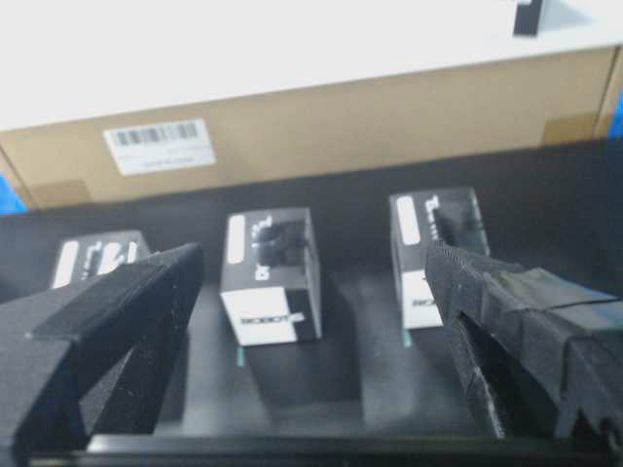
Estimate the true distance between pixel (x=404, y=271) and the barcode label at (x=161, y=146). Approx. 204 mm.
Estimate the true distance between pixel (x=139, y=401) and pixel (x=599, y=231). Approx. 357 mm.
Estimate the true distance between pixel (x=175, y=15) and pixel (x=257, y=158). Approx. 115 mm.
